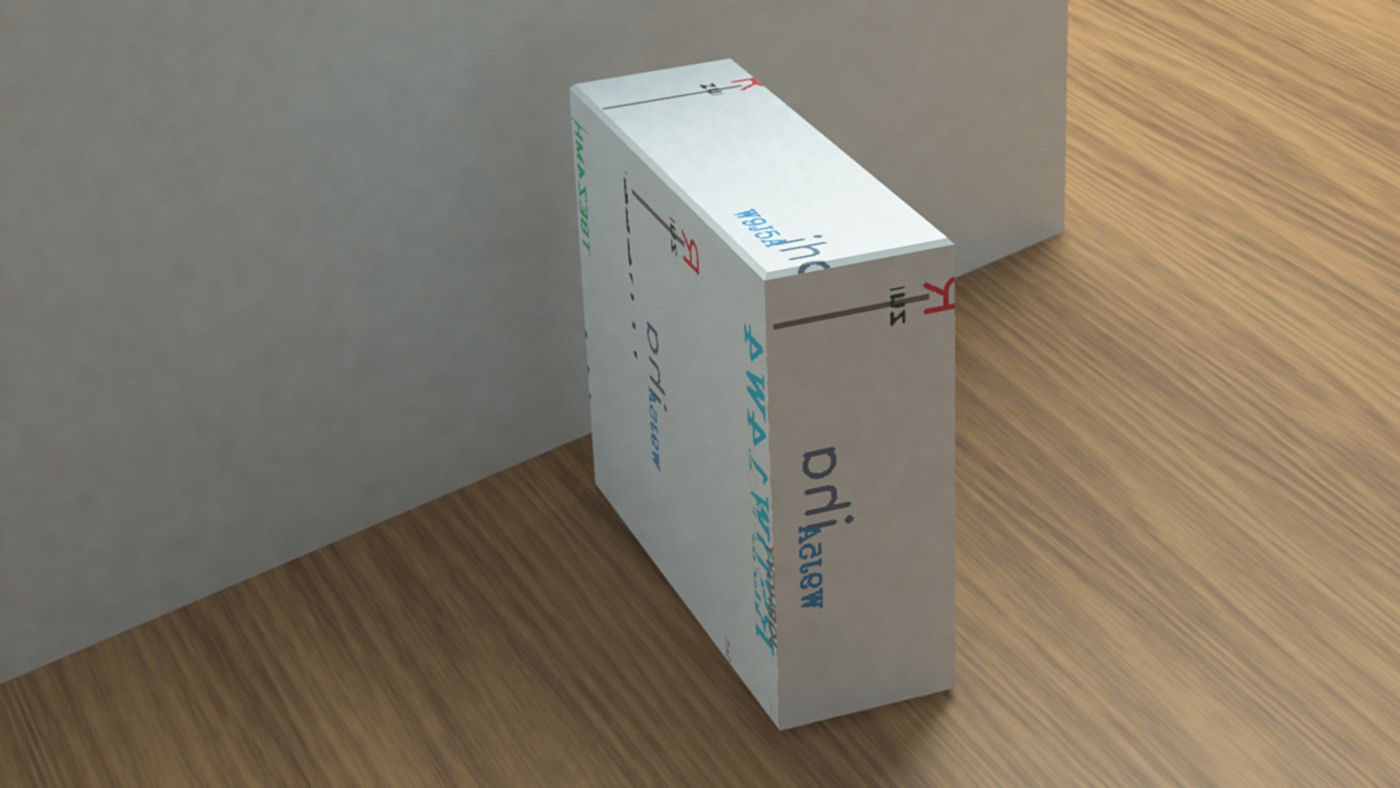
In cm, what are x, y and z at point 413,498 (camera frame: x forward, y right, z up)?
(46.8, -4.8, -1.8)

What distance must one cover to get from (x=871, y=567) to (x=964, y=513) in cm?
6.6

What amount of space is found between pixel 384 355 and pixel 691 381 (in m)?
0.067

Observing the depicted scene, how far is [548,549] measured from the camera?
0.454 m

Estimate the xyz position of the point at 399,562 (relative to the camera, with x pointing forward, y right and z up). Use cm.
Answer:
(45.2, -4.9, -2.7)

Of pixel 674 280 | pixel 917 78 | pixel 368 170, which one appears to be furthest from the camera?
pixel 917 78

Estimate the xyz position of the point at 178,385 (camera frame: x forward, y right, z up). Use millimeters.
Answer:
(429, -80, 1)

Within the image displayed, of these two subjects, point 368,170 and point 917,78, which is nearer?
point 368,170

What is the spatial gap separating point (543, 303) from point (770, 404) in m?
0.103

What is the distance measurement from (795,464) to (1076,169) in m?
0.226

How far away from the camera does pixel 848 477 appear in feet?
1.273

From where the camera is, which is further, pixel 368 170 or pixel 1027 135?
pixel 1027 135

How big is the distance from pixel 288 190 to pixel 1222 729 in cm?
16.2

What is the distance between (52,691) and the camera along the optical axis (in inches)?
16.58

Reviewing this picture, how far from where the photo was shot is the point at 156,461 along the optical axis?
43.0 cm

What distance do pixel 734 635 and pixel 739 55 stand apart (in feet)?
0.393

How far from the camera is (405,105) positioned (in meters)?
0.441

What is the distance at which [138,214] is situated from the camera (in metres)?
0.414

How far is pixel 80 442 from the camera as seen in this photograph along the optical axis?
16.53 inches

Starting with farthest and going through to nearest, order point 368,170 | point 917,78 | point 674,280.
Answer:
1. point 917,78
2. point 368,170
3. point 674,280

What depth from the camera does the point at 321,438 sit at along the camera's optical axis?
45.1 cm

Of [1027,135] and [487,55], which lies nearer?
[487,55]

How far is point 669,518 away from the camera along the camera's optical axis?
1.425 feet
